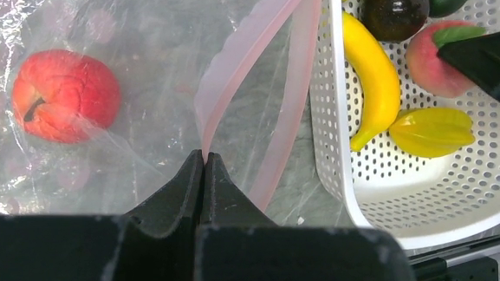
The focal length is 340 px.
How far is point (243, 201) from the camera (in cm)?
9.1
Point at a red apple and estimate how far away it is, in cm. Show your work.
Position in the image: (65, 95)
Endpoints: (14, 82), (117, 112)
Size in pixels = sqrt((117 - 14)^2 + (112 - 82)^2) = 107 px
Actual size ≈ 7.9 cm
Depth = focal length * actual size / size in pixels = 340 * 7.9 / 107 = 25.1 cm
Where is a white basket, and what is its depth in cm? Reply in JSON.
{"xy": [379, 208], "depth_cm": 36.6}
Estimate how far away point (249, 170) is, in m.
0.352
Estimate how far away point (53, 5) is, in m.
0.291
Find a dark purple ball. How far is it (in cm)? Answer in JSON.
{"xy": [393, 7], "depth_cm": 33.1}
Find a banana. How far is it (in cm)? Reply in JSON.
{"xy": [374, 82], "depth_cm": 35.1}
